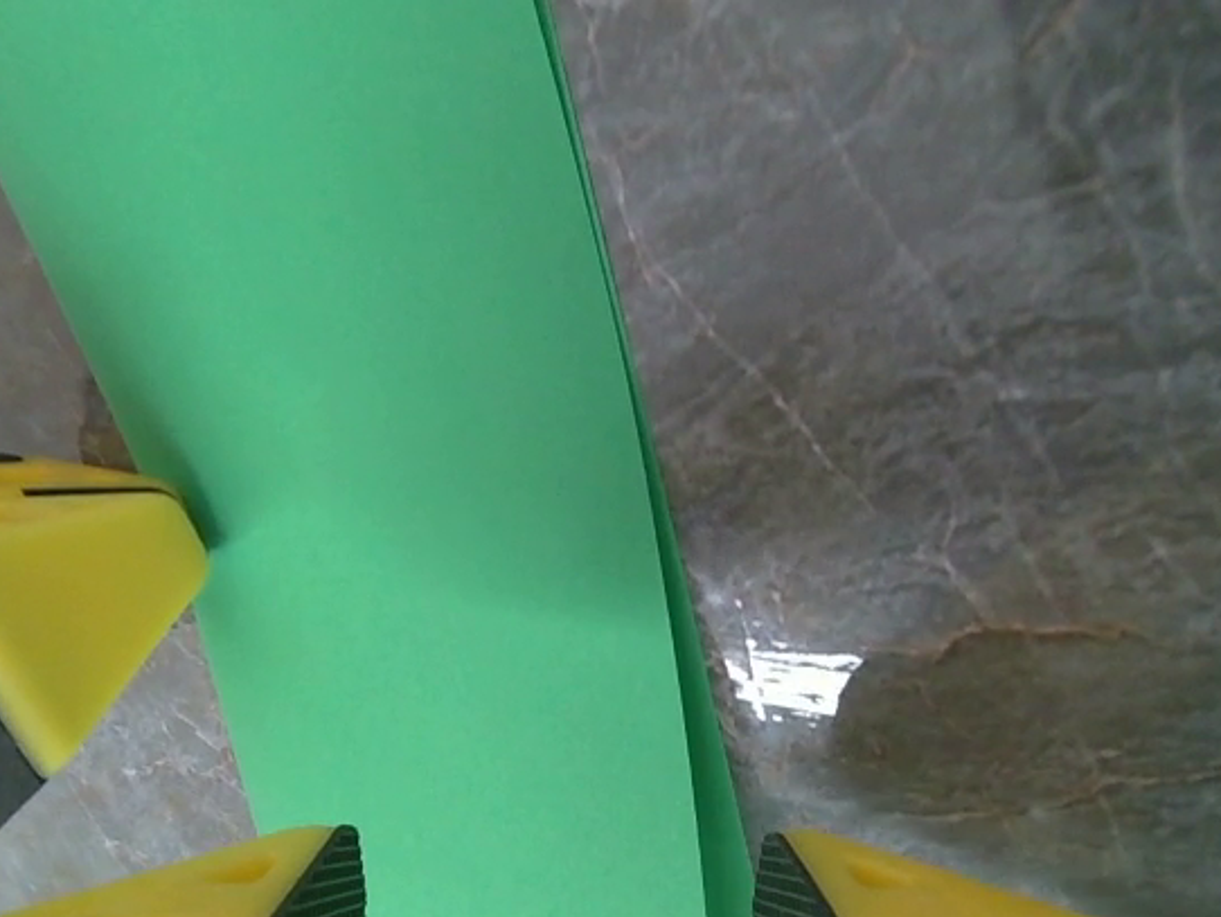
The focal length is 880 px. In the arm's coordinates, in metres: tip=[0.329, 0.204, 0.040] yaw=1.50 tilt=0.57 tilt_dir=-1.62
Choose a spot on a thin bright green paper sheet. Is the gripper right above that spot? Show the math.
Thin bright green paper sheet: at (309, 224)
Going straight down, the gripper lands at: (658, 745)
Error right in the picture ≈ -0.049 m
Error up in the picture ≈ 0.060 m
Picture right, in the arm's axes = (cos(yaw), sin(yaw)) = (cos(1.50), sin(1.50)) = (0.071, 0.997)
Picture up, in the arm's axes = (-sin(yaw), cos(yaw)) = (-0.997, 0.071)
Move = error right · picture right + error up · picture up = -0.049 · (0.071, 0.997) + 0.060 · (-0.997, 0.071) = (-0.063, -0.045) m
Target = tip + move = (0.329, 0.204) + (-0.063, -0.045) = (0.266, 0.159) m
Length of the move = √((-0.063)² + (-0.045)²) = 0.077 m
Lined up (within 0.02 m)? 0.077 ≥ 0.02, so no
